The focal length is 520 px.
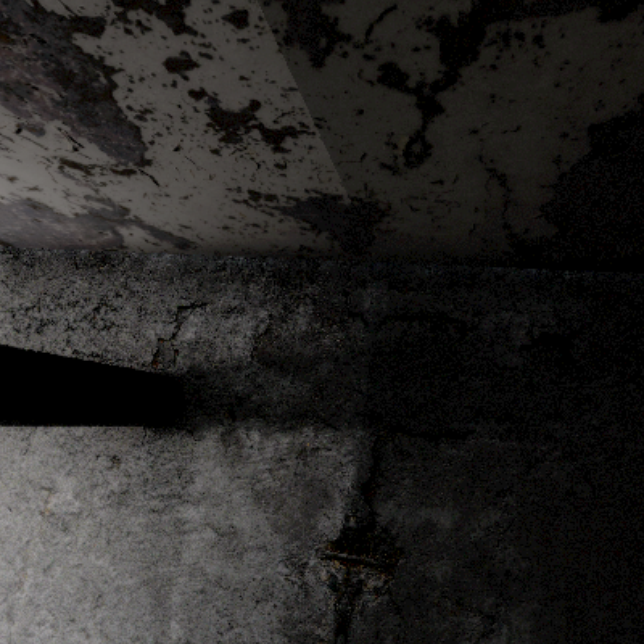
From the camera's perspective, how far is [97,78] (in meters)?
2.94

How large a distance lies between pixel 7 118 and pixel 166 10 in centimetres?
182

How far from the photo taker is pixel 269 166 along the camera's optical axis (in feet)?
12.2

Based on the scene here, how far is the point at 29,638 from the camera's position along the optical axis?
18.9ft

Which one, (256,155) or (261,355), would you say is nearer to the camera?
(256,155)

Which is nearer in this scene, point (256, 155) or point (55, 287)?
point (256, 155)

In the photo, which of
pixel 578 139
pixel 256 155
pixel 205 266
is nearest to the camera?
pixel 578 139

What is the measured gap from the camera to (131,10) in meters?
2.39

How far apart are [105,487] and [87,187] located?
3.32 metres

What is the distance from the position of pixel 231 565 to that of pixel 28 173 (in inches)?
163

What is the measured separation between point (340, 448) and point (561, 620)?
2514 mm

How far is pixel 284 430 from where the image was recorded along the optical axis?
549 cm

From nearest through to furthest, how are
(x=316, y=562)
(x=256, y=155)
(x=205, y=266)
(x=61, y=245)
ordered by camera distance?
1. (x=256, y=155)
2. (x=316, y=562)
3. (x=205, y=266)
4. (x=61, y=245)

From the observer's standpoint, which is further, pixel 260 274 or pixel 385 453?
pixel 260 274

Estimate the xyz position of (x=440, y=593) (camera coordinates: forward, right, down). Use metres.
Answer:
(4.78, 1.13, 2.56)

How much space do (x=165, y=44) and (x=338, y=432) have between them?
12.6 feet

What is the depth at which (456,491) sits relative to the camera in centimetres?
493

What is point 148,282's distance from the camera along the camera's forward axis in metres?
6.28

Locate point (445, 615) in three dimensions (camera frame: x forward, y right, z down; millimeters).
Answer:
(4733, 1163, 2747)

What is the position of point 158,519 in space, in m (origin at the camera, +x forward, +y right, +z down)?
(5.65, -1.75, 2.14)

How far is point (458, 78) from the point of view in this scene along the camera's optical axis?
8.27 ft

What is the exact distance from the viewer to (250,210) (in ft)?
15.0

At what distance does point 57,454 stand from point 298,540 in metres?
3.05
